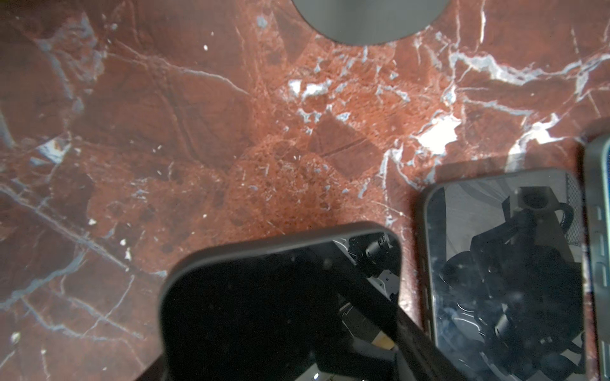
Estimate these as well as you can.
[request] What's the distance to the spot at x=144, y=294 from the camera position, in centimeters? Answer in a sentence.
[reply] It's roughly 9.6 cm from the lens.
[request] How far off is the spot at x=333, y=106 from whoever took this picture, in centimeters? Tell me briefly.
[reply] Roughly 9.9 cm.
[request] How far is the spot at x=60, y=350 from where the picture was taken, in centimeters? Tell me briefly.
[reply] Looks like 9.5 cm.
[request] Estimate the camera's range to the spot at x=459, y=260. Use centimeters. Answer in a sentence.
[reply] I'd say 9.6 cm.
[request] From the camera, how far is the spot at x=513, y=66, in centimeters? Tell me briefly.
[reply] Looks like 10.3 cm.
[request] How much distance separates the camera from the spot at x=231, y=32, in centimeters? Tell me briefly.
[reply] Maybe 9.5 cm.
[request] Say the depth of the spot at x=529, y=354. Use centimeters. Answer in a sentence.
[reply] That's 10.1 cm.
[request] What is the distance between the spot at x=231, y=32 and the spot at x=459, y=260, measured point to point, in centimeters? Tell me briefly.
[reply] Close to 14.0 cm.
